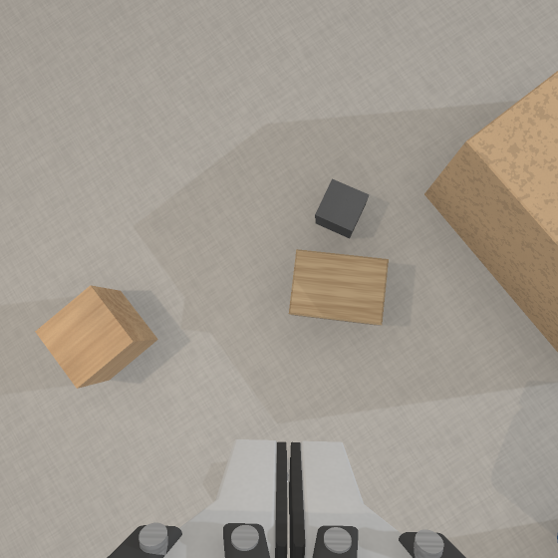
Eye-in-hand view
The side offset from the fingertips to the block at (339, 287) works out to 1.3 inches to the right.
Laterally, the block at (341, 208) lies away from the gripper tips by 1.4 inches to the right.
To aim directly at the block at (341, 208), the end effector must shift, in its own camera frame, up.
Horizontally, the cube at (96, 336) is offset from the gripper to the left.
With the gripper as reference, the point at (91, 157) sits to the left.
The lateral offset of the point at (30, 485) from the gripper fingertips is 6.9 inches to the left.
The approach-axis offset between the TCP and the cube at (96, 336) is 6.7 inches.
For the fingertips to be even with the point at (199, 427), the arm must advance 7.0 inches.
